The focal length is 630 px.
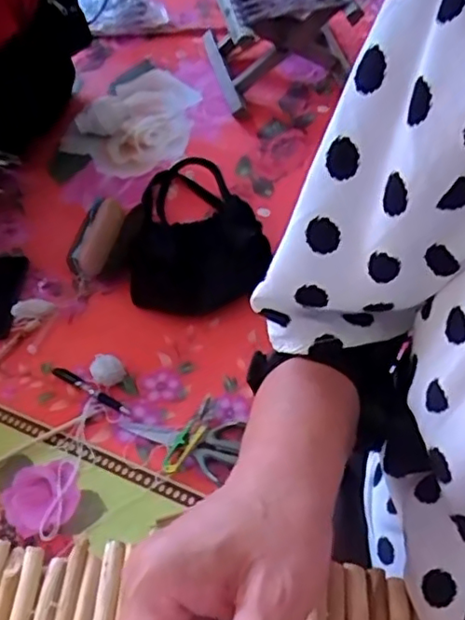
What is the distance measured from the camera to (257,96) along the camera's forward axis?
1.217 m

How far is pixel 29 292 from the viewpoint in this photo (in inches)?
37.26

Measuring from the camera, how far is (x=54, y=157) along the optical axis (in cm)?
112.1

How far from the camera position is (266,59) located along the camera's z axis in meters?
1.192

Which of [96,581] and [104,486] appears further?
[104,486]

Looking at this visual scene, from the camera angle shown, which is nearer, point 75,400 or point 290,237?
point 290,237

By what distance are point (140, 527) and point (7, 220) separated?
58.0 centimetres

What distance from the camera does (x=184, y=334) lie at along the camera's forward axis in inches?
36.02

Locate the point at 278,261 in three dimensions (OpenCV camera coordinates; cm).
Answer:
(2.1, -2.3, 30.4)

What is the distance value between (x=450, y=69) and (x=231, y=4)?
101.2 cm

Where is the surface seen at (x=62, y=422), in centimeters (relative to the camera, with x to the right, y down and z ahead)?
(-23.1, 15.3, 83.0)

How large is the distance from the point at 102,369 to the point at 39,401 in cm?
10.2

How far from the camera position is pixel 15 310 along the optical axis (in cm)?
92.3

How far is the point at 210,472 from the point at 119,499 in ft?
0.390

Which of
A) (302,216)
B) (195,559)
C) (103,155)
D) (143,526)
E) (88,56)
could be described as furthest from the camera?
(88,56)

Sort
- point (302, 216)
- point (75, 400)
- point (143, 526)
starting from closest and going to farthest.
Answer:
point (302, 216) → point (143, 526) → point (75, 400)

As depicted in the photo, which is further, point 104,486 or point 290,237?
point 104,486

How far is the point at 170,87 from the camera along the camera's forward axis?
4.184ft

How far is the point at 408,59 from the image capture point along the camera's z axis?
0.830ft

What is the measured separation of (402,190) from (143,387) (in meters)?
0.658

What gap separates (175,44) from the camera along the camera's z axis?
1.355 meters

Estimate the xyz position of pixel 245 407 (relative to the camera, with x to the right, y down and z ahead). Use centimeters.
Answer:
(1.7, 13.3, 84.4)

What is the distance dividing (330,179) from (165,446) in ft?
1.902
